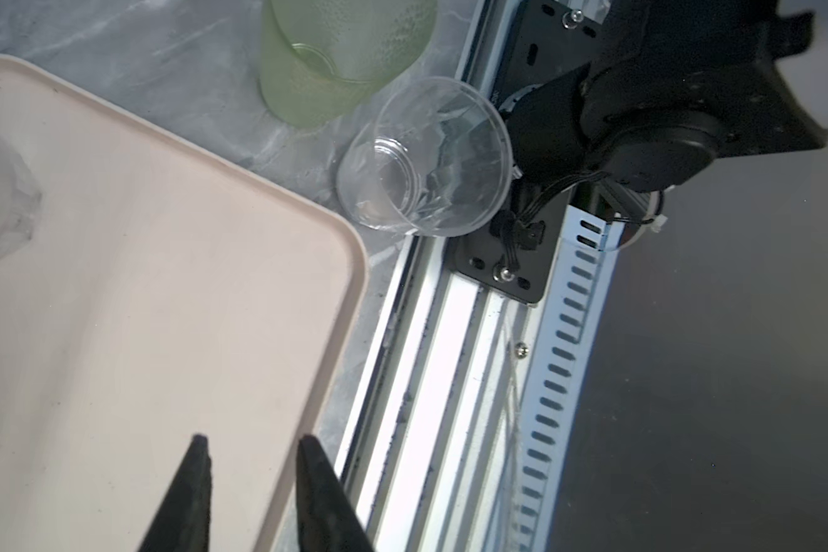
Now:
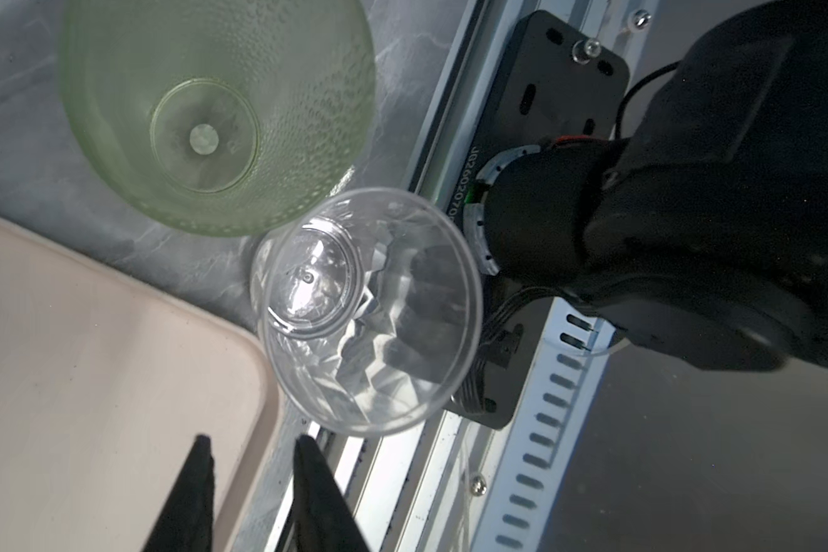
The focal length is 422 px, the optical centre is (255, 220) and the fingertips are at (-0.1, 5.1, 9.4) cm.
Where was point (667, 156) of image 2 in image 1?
[610, 61]
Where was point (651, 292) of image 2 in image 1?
[628, 140]
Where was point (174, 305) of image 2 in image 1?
[290, 197]
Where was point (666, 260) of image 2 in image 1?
[629, 120]
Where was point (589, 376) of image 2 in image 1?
[604, 269]
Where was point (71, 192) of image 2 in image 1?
[210, 123]
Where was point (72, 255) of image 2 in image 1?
[221, 160]
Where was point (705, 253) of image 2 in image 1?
[646, 107]
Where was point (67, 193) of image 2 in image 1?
[207, 124]
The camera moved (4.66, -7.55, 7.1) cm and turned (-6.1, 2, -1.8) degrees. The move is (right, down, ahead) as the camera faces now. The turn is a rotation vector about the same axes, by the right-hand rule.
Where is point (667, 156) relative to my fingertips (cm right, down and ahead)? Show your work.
Match in image 1: (610, 61)
Lens distortion: small, but non-square pixels can throw off triangulation
Estimated depth ≈ 11.1 cm
Right of the camera = (x - centre x) × depth / focal length = (667 - 255) × 11.1 / 422 = 10.8 cm
Down from the camera = (y - centre y) × depth / focal length = (156 - 220) × 11.1 / 422 = -1.7 cm
From the fingertips = (right, down, depth) - fingertips = (10.8, -1.7, 11.1) - (-0.1, 5.1, 9.4) = (10.9, -6.8, 1.7) cm
Between the fingers? no
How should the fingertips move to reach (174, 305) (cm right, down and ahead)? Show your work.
Match in image 1: (290, 197)
Lens distortion: small
With the camera's turn undone = (290, 197) rotated by (6.1, -2, 1.8) degrees = (277, 153)
Parallax in y = 153 - 305 = -152 px
Pixels from centre = 153 - 220 = -67 px
Depth = (focal length × move down - pixels from centre × move ahead) / parallax = (422 × (-7.55) - (-67) × 7.1) / (-152) = (-3186.1 - (-475.7)) / (-152) = -2710.4 / (-152) = 17.8 cm
Right of the camera ≈ -3.4 cm
Down from the camera ≈ 3.3 cm
From the fingertips = (right, down, depth) - fingertips = (-3.4, 3.3, 17.8) - (-0.1, 5.1, 9.4) = (-3.3, -1.8, 8.4) cm
Between the fingers? no
